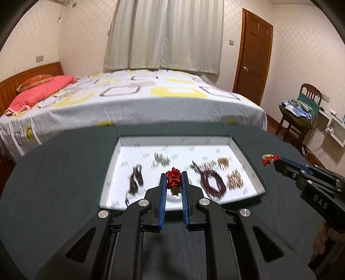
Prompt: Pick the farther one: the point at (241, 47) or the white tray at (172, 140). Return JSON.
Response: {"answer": "point at (241, 47)"}

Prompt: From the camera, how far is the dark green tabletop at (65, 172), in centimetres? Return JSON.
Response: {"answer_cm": 24.9}

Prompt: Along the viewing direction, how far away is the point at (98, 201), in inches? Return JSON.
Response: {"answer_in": 7.1}

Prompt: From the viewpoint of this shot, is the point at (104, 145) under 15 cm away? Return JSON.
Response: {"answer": false}

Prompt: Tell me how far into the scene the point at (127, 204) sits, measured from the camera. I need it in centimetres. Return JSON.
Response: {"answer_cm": 21.3}

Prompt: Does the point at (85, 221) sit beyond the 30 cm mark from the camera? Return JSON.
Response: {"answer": false}

